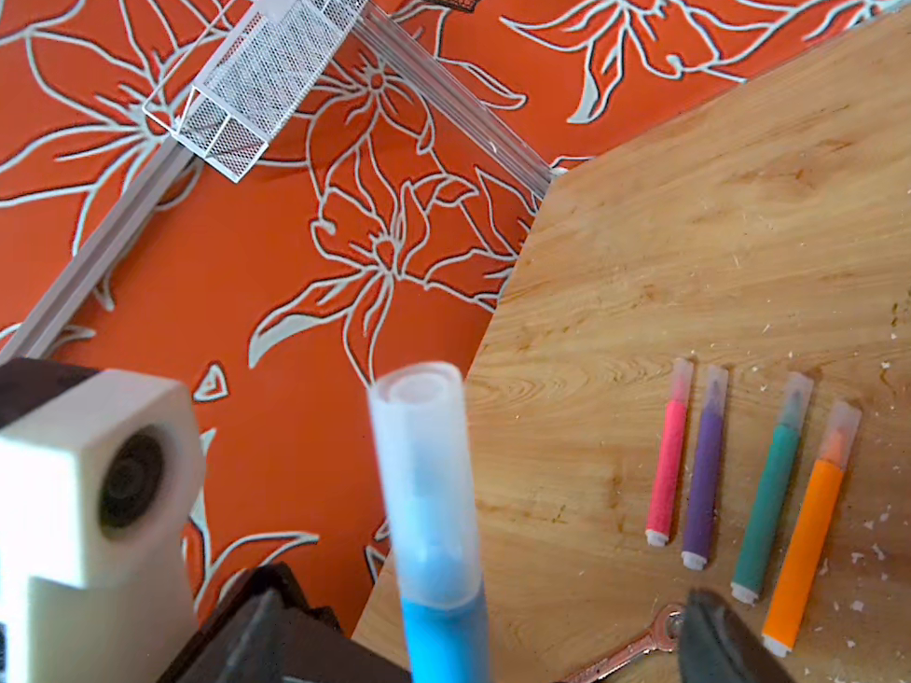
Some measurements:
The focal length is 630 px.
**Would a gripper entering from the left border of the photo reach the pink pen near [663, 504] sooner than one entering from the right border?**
No

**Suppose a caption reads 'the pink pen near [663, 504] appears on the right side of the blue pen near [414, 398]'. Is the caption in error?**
No

